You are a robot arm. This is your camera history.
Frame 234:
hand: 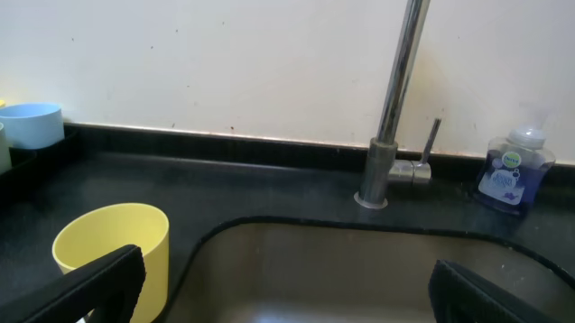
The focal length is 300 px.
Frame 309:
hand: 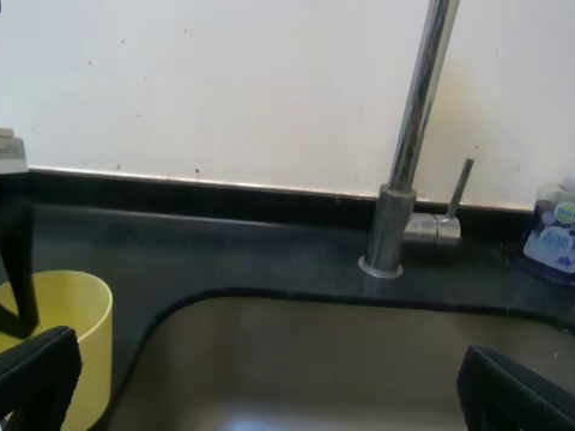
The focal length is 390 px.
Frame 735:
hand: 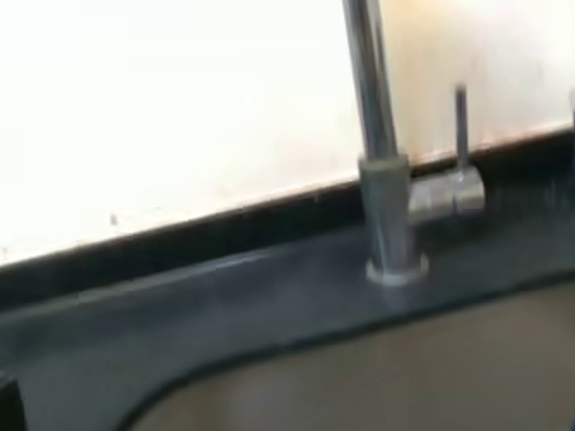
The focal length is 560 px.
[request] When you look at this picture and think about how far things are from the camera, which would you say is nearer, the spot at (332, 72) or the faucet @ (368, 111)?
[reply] The faucet @ (368, 111).
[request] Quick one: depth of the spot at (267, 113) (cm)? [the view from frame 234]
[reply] 46.8 cm.
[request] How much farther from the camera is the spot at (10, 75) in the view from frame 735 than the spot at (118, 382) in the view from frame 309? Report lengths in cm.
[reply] 17.0 cm.
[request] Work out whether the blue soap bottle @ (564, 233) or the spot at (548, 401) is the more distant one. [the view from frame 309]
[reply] The blue soap bottle @ (564, 233).
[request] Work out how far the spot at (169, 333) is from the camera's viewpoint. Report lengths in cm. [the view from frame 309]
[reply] 33.1 cm.
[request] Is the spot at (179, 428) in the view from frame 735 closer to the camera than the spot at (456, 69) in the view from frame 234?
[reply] Yep.
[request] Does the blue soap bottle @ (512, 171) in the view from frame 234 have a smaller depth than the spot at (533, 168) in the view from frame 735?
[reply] Yep.
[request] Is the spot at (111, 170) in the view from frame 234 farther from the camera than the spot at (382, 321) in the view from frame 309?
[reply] Yep.
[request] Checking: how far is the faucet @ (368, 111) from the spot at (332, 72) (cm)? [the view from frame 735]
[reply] 10.1 cm.
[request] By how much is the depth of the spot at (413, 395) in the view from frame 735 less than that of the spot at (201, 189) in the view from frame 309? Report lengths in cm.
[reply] 7.2 cm.
